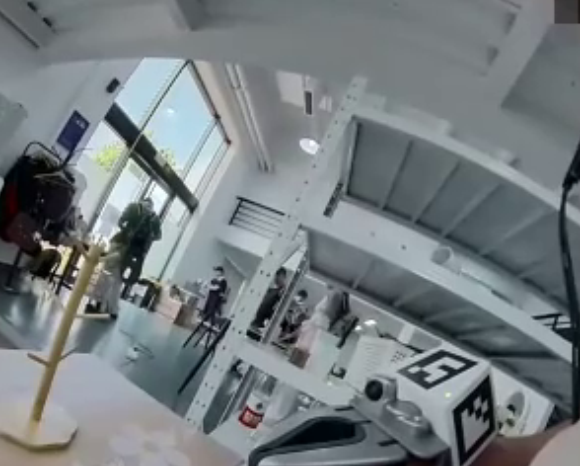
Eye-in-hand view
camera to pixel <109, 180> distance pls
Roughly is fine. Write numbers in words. Four hundred twenty-eight centimetres.
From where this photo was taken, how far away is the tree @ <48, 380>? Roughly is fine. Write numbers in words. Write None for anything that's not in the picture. Thirty-four centimetres.
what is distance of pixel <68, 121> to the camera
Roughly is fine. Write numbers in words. Three hundred seven centimetres.
